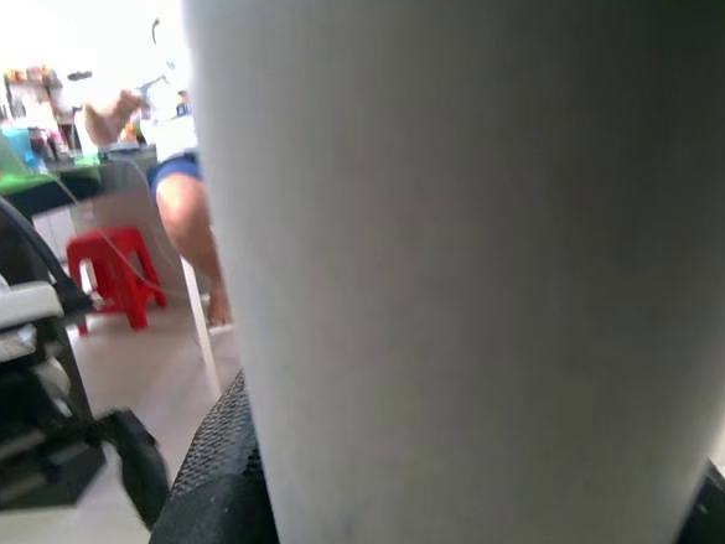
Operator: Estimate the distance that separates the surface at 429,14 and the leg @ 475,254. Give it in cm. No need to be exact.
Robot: Approximately 2cm.
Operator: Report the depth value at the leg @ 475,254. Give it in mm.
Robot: Depth: 49mm.
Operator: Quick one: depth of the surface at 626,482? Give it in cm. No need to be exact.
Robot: Approximately 6cm.
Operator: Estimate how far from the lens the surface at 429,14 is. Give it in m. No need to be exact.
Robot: It's 0.05m away.
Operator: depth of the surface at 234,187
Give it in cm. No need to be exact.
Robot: The depth is 6cm.
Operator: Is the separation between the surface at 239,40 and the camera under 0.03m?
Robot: No
